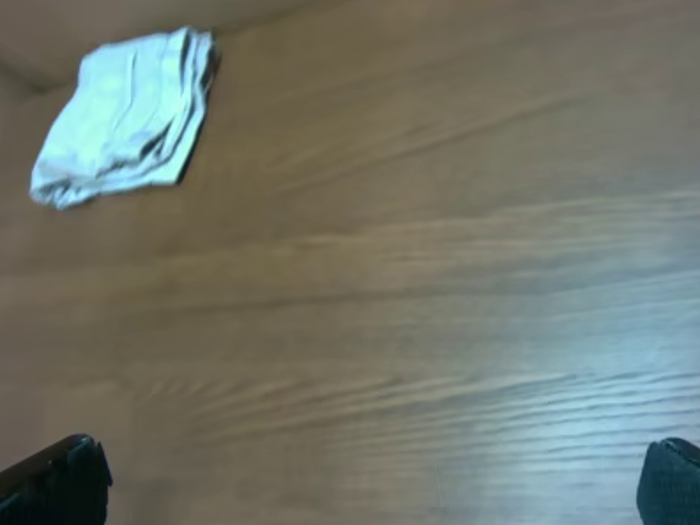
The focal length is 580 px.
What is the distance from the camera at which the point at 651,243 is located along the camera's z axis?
48.4 centimetres

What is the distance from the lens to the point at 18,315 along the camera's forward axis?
854mm

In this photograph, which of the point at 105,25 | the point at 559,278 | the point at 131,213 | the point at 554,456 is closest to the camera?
the point at 554,456

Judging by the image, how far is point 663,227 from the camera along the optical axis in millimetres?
484

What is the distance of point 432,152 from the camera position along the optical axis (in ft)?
2.058

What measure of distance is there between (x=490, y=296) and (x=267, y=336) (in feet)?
0.813

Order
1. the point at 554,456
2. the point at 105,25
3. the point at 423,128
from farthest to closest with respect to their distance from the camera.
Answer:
the point at 105,25, the point at 423,128, the point at 554,456

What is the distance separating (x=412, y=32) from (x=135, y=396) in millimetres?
557

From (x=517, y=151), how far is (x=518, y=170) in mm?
23

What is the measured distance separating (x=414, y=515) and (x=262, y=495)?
0.159 m

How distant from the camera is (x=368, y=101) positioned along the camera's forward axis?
0.700 meters

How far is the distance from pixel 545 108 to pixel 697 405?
0.318m

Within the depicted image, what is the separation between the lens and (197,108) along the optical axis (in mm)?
830

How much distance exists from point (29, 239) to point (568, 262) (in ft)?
2.657

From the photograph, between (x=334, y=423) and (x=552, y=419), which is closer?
(x=552, y=419)

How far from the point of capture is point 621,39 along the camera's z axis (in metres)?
0.574

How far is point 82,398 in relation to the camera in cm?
72.7

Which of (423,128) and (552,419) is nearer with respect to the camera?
(552,419)

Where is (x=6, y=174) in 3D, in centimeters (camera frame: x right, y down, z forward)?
(-60.6, -15.7, 103.0)

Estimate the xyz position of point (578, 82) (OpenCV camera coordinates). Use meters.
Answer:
(0.236, -0.186, 0.578)

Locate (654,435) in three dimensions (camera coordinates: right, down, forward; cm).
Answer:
(23.4, 13.3, 42.9)

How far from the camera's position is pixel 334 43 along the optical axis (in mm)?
770
